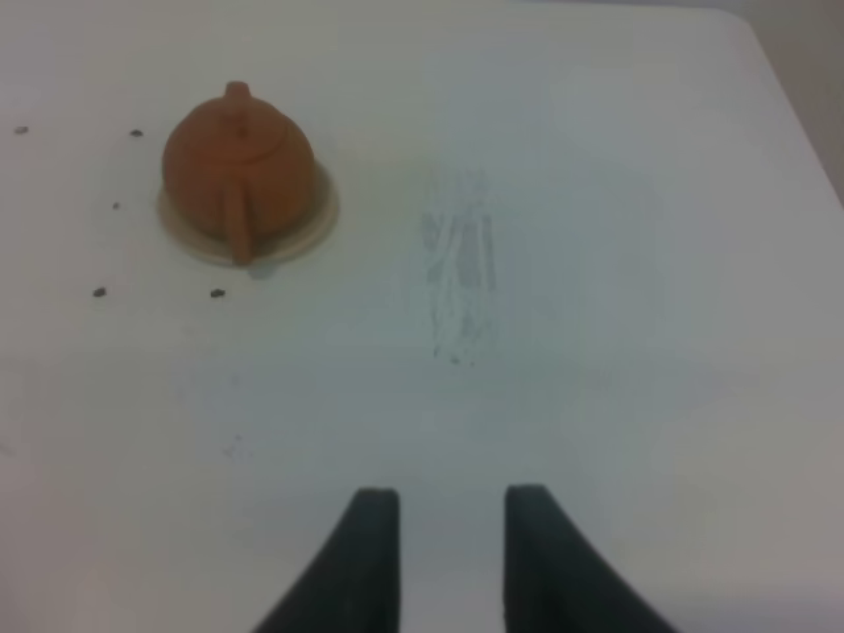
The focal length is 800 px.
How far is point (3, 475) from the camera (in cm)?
38.2
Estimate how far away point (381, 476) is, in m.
0.395
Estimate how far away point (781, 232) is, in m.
0.522
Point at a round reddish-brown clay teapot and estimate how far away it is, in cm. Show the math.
Position in the image: (239, 165)
Opposite edges: (186, 118), (296, 228)
Span in the image = √((296 - 186)² + (228 - 118)²) = 156 px
Actual span ≈ 8.8 cm
Distance = focal length × actual span / span in the image = 800 × 8.8 / 156 = 45.1 cm
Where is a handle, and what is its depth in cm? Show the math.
Position in the image: (235, 218)
Opposite edges: (230, 181), (243, 265)
Span in the image = √((243 - 230)² + (265 - 181)²) = 85 px
Actual span ≈ 5.0 cm
Distance = focal length × actual span / span in the image = 800 × 5.0 / 85 = 47.1 cm
